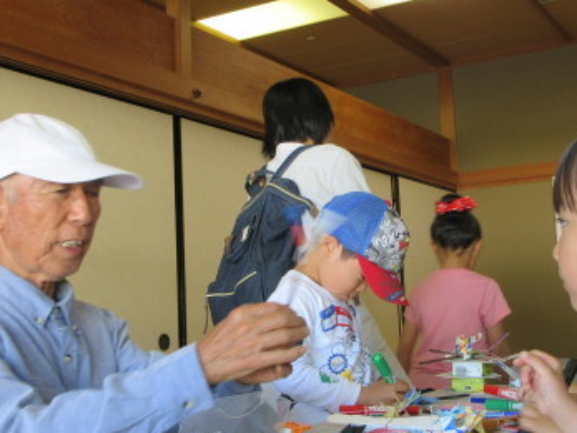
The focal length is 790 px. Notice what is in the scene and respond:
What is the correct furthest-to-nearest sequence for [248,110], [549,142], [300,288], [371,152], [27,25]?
[549,142]
[371,152]
[248,110]
[27,25]
[300,288]

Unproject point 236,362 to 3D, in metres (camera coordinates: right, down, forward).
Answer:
(-0.07, 0.20, 1.11)

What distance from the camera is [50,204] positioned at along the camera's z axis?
137 centimetres

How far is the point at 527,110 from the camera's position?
5.86 metres

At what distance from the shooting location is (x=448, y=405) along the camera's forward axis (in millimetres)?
1796

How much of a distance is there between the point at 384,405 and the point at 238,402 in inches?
23.8

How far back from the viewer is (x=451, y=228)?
11.2ft

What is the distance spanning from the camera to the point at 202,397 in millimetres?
1107

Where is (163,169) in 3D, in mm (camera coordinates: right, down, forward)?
(-508, -194, 3297)

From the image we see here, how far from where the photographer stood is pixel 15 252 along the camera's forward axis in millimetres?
1380

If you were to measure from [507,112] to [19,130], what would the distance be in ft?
16.7

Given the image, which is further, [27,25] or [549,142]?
[549,142]

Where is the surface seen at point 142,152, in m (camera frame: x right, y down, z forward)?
(-0.58, -0.25, 3.20)

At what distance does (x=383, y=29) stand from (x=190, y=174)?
7.83 feet

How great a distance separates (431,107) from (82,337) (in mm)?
5191

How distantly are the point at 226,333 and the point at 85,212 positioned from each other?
1.39 ft

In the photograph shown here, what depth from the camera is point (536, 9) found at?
5.06m

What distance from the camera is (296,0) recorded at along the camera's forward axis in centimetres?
478

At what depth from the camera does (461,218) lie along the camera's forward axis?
346 cm

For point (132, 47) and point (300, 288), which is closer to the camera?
point (300, 288)

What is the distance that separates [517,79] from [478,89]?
1.04 ft

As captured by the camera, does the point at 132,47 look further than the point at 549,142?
No

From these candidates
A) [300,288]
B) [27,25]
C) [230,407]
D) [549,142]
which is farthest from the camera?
[549,142]
